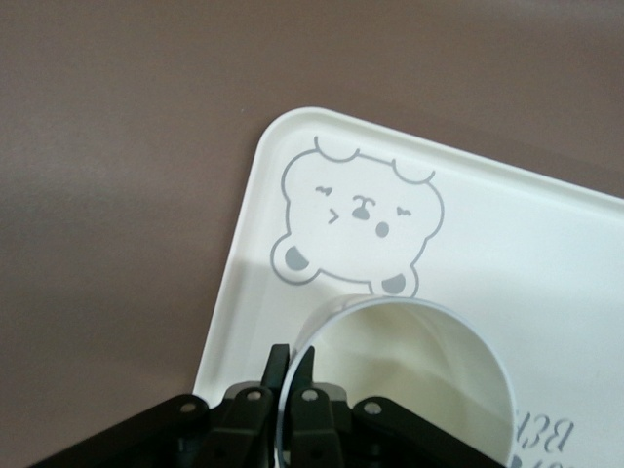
Q1. I need to know which of the cup at x=409, y=380 and the surface at x=174, y=32 is farther from the camera.
A1. The surface at x=174, y=32.

Q2. Range to the tray at x=545, y=224? A rough figure will do.
A2. The camera is 0.24 m from the tray at x=545, y=224.

Q3. Estimate how far from the lens the surface at x=462, y=26 is. A rough figure will do.
A3. Around 0.24 m.

Q4. What's the distance to the surface at x=26, y=190 from the camera position? A rough figure will do.
A4. It's roughly 0.21 m from the lens.

Q5. Tell me the distance from the viewpoint to the surface at x=28, y=69. A rough figure will do.
A5. It's roughly 0.21 m from the lens.

